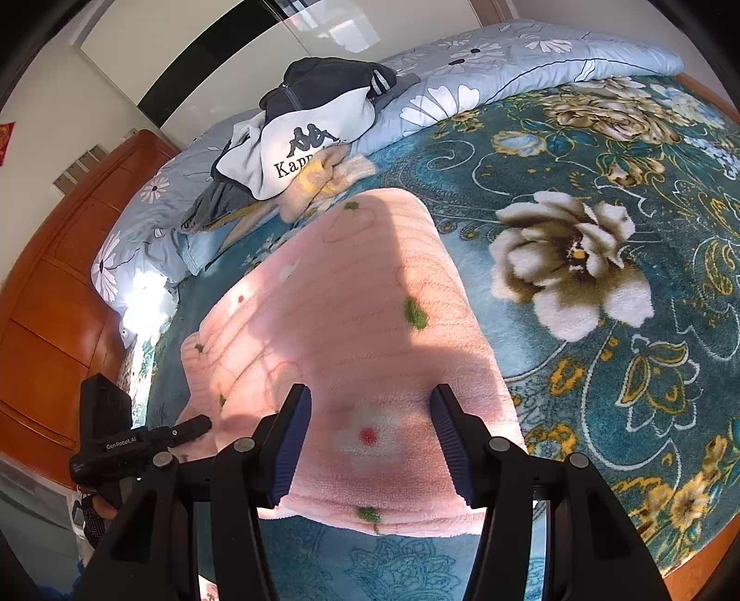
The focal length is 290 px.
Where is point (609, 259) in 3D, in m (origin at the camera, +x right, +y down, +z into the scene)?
(0.199, -0.048, 0.167)

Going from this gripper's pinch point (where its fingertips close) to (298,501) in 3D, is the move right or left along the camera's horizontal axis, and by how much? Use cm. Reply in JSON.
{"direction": "left", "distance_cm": 4.0}

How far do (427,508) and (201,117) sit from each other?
2.130 m

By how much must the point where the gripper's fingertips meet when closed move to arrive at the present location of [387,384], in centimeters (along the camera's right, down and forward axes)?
(0.8, -0.4, 0.5)

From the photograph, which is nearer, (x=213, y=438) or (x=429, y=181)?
(x=213, y=438)

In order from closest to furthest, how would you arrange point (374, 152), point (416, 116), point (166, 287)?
point (416, 116) < point (374, 152) < point (166, 287)

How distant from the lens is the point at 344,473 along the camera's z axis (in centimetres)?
12.7

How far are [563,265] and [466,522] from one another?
199 mm

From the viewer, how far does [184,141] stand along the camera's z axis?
4.481 ft

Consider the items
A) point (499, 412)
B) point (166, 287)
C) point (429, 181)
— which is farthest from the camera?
point (166, 287)

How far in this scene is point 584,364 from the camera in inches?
5.92

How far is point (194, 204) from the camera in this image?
0.437 meters

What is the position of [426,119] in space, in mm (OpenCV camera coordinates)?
(98, -339, 390)

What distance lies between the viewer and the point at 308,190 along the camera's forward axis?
16.06 inches

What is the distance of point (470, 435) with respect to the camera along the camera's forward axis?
0.270ft

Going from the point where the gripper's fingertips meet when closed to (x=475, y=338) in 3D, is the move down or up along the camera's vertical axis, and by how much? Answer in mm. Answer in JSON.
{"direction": "up", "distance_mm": 26}

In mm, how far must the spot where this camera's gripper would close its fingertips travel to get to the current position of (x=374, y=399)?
7

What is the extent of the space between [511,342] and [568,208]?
0.502 feet

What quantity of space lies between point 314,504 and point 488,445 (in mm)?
104

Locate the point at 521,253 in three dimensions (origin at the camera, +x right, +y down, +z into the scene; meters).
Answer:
(0.132, -0.056, 0.216)

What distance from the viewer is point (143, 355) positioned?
2.006ft

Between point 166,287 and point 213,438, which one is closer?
point 213,438

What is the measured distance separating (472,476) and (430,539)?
0.445 ft

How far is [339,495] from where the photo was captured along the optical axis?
0.402 ft

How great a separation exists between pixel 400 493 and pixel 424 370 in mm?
61

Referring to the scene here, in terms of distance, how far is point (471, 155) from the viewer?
32.0cm

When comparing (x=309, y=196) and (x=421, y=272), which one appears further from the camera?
(x=309, y=196)
